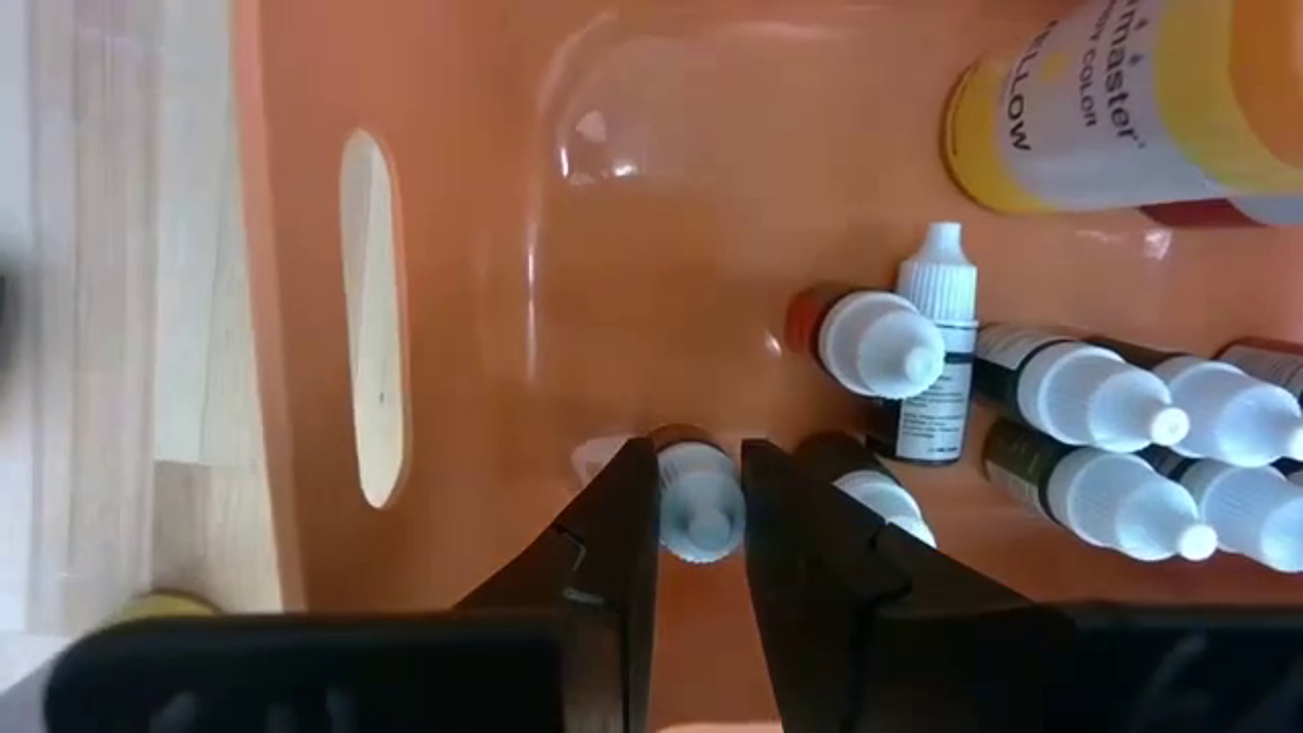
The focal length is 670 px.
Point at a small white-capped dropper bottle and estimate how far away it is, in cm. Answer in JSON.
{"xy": [1055, 379], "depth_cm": 11.4}
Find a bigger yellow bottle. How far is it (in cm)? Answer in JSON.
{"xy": [1137, 110], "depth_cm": 8.4}
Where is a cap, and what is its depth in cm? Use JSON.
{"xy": [939, 273], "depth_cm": 12.4}
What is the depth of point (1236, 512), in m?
0.12
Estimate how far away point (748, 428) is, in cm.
14.6
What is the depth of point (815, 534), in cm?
7.5
